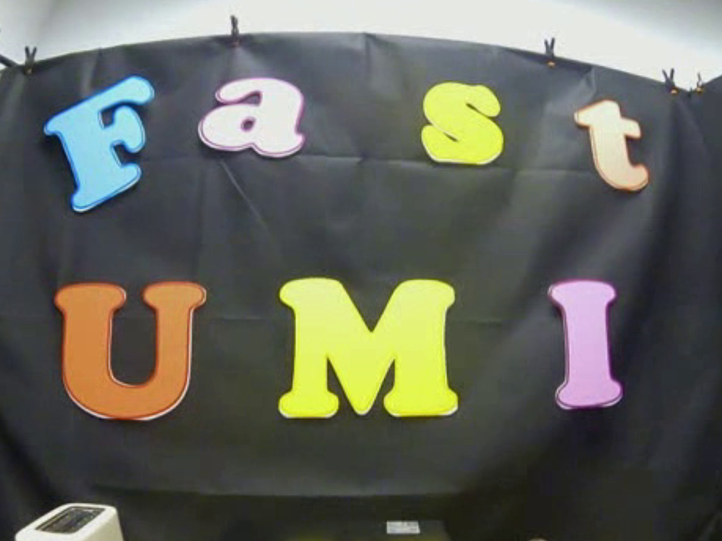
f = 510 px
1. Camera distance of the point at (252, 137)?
About 1.10 m
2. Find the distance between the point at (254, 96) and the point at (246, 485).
About 0.99 m
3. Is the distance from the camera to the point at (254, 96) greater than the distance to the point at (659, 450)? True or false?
True
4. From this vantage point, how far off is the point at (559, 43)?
About 1.25 m
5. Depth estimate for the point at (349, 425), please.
About 0.93 m
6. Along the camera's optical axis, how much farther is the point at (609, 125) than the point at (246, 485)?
About 0.30 m
